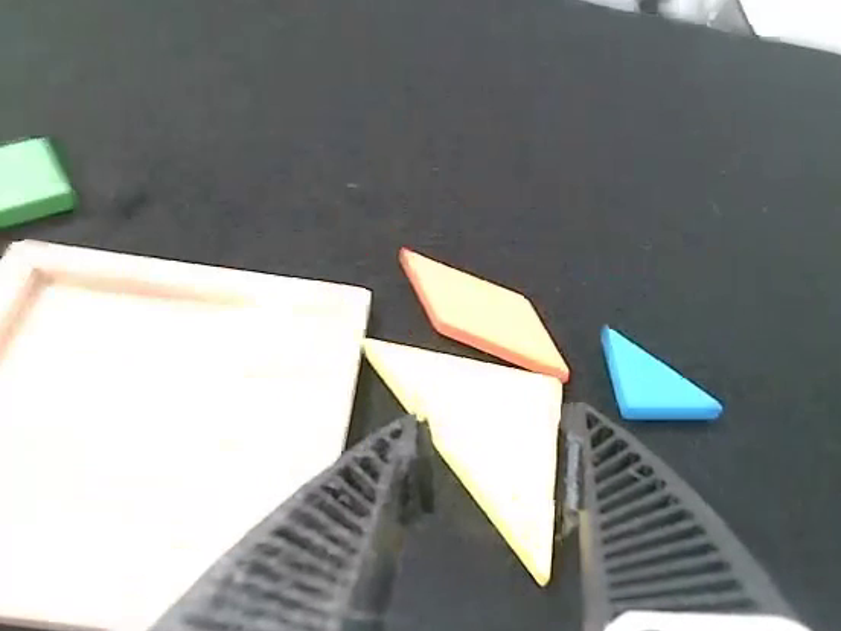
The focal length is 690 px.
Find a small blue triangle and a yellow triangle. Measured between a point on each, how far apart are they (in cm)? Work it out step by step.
Small blue triangle: pixel (655, 383), depth ≈ 23.9 cm
Yellow triangle: pixel (488, 429), depth ≈ 22.3 cm
Difference in the image plane ≈ 6.0 cm
Depth difference = 23.9 - 22.3 = 1.6 cm
Distance = sqrt(difference in the image plane^2 + depth difference^2) = sqrt(6.0^2 + 1.6^2) = 6.2 cm
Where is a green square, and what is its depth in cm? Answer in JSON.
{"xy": [31, 180], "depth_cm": 24.7}
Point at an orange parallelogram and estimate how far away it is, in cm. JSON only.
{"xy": [480, 329], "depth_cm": 24.3}
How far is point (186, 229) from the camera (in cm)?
25.5
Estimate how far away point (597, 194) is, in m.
0.300
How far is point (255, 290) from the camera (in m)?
0.240
